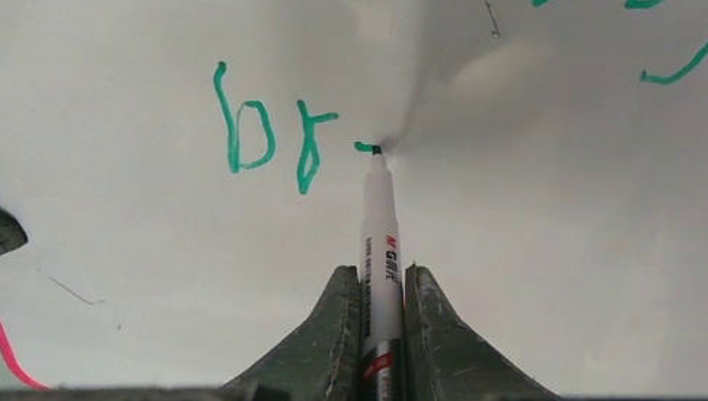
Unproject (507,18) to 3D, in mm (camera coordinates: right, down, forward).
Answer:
(40, -47, 161)

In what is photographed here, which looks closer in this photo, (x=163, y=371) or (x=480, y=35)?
(x=480, y=35)

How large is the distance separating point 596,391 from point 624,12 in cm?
15.8

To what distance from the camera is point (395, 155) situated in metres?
0.19

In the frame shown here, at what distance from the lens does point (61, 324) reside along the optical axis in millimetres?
278

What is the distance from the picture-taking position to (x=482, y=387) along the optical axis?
0.08 meters

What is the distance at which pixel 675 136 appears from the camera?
0.17 m

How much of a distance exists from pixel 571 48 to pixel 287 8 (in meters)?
0.08

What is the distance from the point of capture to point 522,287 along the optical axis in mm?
219

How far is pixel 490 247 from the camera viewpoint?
210mm

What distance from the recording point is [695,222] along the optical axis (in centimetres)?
19.0

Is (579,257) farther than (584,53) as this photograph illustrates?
Yes

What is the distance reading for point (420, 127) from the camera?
18.6 centimetres

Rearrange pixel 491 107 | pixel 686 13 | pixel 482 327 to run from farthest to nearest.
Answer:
pixel 482 327
pixel 491 107
pixel 686 13

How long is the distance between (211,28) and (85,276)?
129 mm

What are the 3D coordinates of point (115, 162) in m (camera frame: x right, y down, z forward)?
(-0.079, -0.013, 0.214)

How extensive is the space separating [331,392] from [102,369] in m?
0.25

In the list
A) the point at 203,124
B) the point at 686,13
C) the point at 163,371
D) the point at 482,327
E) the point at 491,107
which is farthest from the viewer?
the point at 163,371

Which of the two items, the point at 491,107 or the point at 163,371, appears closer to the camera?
the point at 491,107

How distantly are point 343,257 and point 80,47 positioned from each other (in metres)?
0.11

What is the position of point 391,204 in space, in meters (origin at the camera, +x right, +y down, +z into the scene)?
(0.010, 0.001, 0.165)

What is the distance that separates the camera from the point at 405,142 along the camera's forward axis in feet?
0.62
